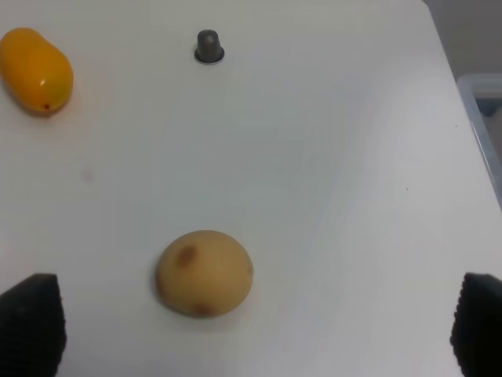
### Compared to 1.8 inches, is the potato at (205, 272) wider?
Yes

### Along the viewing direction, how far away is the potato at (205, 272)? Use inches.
Around 13.7 inches

